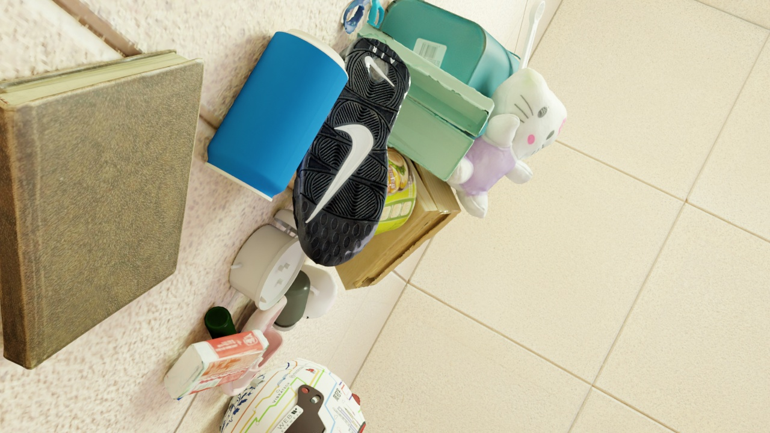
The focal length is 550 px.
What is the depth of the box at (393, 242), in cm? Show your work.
Edge pixels: (424, 168), (348, 290)
Actual size across the view ~ 22.4 cm
Size in pixels = sqrt((424 - 348)**2 + (290 - 168)**2) = 144 px
Distance = focal length * actual size / size in pixels = 550 * 22.4 / 144 = 85.6 cm
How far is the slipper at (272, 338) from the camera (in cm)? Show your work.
Edge pixels: (286, 299), (224, 393)
Actual size across the view ~ 17.3 cm
Size in pixels = sqrt((286 - 224)**2 + (393 - 299)**2) = 113 px
Distance = focal length * actual size / size in pixels = 550 * 17.3 / 113 = 84.2 cm
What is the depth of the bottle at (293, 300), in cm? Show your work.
Edge pixels: (303, 271), (281, 330)
Actual size across the view ~ 10.1 cm
Size in pixels = sqrt((303 - 281)**2 + (330 - 271)**2) = 63 px
Distance = focal length * actual size / size in pixels = 550 * 10.1 / 63 = 88.2 cm
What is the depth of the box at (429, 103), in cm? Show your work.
Edge pixels: (357, 31), (490, 113)
Actual size across the view ~ 19.1 cm
Size in pixels = sqrt((490 - 357)**2 + (113 - 31)**2) = 156 px
Distance = focal length * actual size / size in pixels = 550 * 19.1 / 156 = 67.3 cm
